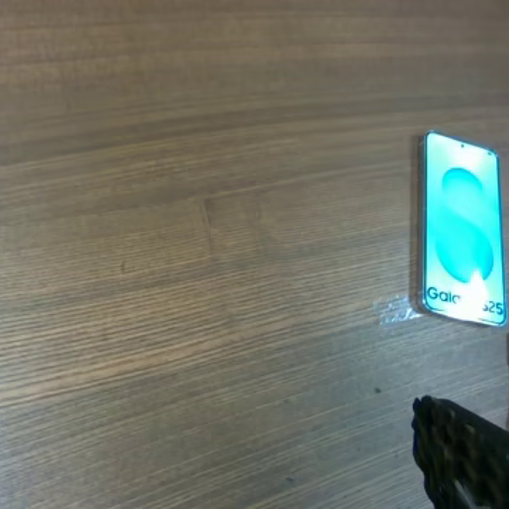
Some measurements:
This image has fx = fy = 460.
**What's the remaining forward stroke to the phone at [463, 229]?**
245 millimetres.

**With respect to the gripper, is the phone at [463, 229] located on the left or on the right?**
Right.

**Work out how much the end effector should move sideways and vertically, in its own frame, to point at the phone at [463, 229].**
Right: 188 millimetres, down: 60 millimetres.

